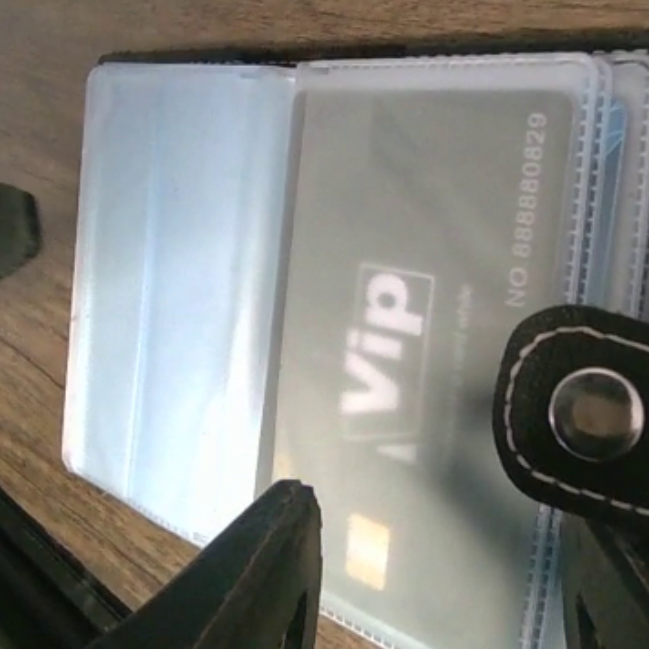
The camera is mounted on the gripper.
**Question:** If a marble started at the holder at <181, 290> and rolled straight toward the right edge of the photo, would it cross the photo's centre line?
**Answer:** yes

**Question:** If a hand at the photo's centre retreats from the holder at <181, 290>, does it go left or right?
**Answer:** right

